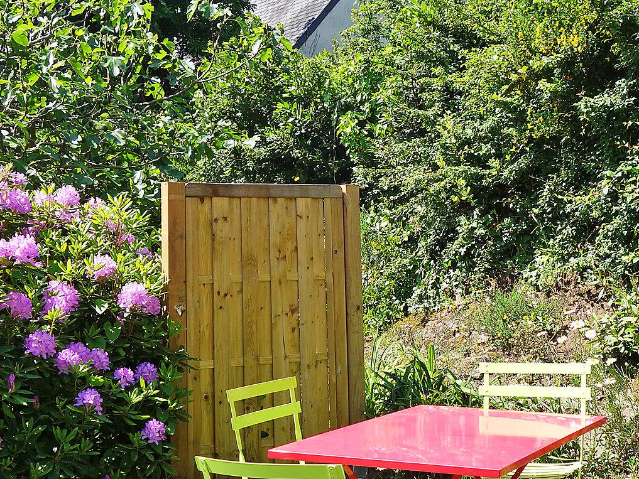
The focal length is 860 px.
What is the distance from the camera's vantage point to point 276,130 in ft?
36.0

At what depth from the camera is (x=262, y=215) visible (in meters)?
6.15

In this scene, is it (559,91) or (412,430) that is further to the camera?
(559,91)

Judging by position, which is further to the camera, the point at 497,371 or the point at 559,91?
the point at 559,91

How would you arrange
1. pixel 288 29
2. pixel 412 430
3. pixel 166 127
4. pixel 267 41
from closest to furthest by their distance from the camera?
pixel 412 430, pixel 166 127, pixel 267 41, pixel 288 29

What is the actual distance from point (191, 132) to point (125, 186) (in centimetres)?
74

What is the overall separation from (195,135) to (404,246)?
3555 millimetres

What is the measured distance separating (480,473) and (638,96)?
5.44 m

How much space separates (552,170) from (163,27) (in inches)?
344

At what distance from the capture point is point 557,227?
804cm

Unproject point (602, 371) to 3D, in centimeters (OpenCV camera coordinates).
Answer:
(216, 101, 638)

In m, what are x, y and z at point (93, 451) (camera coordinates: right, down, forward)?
(-1.24, 1.17, 4.85)

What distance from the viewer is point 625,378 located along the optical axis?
619 centimetres

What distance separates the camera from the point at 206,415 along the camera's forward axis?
5.72 m

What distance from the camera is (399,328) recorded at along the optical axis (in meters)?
9.13

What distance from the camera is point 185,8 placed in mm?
14615

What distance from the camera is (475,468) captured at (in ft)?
9.94

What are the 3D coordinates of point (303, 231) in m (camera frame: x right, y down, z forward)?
(-0.11, -0.05, 6.39)

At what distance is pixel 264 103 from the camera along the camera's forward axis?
37.1 ft

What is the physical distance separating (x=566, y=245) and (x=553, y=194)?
0.53 meters

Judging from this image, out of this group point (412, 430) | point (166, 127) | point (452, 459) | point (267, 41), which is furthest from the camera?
point (267, 41)

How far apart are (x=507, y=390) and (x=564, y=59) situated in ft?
14.1
